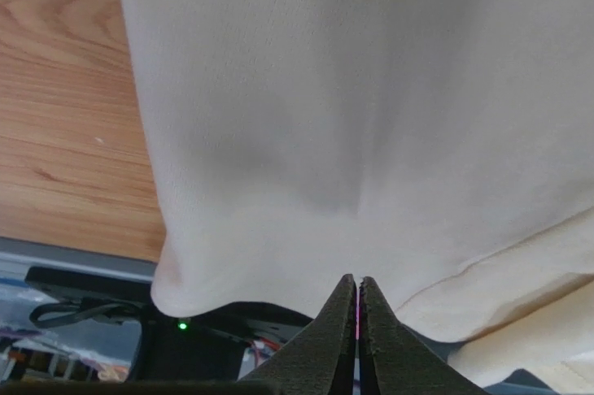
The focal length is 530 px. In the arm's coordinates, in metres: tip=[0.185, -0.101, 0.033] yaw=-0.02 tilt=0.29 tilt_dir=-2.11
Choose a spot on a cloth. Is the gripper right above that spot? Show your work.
Cloth: at (462, 102)
Where the gripper would land: (369, 213)
Gap right in the image ≈ 0.018 m
Gap up in the image ≈ 0.053 m
Image right, in the arm's axes = (cos(yaw), sin(yaw)) = (cos(-0.02), sin(-0.02)) = (1.000, -0.020)
Image up, in the arm's axes = (-sin(yaw), cos(yaw)) = (0.020, 1.000)
Move = gap right × image right + gap up × image up = 0.018 × (1.000, -0.020) + 0.053 × (0.020, 1.000) = (0.019, 0.053) m
Target = tip + move = (0.185, -0.101) + (0.019, 0.053) = (0.204, -0.048) m
Distance to move = √(0.019² + 0.053²) = 0.056 m
Lined up (within 0.02 m)? 0.056 ≥ 0.02, so no
